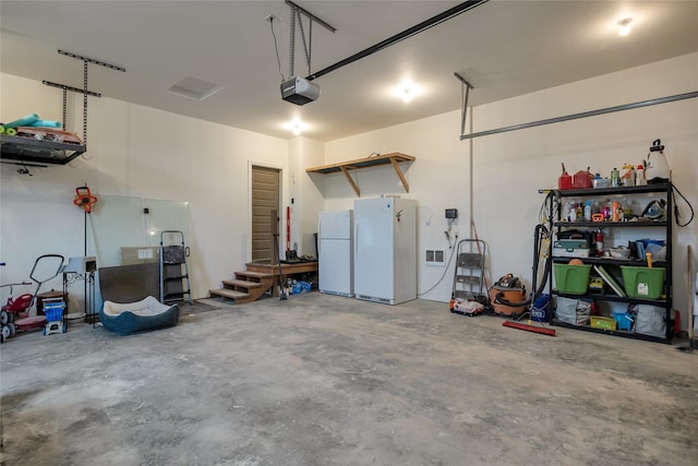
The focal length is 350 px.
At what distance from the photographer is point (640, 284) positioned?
3930mm

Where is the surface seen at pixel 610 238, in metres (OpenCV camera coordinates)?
(3.35, 0.07, 4.49)

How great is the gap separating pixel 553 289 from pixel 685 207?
65.9 inches

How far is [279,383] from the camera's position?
286 centimetres

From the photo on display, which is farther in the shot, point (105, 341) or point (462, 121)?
point (462, 121)

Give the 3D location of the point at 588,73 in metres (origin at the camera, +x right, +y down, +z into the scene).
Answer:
(3.08, -2.05, 4.51)

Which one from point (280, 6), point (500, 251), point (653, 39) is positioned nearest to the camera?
point (280, 6)

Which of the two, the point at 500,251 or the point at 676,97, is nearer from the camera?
the point at 676,97

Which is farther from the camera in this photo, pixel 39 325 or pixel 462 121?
pixel 462 121

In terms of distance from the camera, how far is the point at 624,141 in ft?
14.5

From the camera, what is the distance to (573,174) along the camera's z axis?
4805mm

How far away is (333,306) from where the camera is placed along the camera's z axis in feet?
19.0

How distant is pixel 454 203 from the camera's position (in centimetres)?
594

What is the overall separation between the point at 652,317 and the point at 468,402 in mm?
2816

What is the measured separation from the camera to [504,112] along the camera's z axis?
5.36 metres

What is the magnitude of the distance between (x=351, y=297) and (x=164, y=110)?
4546mm

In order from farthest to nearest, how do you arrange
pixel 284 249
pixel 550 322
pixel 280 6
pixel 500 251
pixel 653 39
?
pixel 284 249, pixel 500 251, pixel 550 322, pixel 653 39, pixel 280 6

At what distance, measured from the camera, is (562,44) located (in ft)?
12.4

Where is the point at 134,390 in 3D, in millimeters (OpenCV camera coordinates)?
(-1684, 1234, 2754)

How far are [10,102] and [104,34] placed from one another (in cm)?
206

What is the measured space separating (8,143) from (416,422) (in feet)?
16.5

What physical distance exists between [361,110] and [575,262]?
3841 millimetres

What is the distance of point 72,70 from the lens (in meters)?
4.37
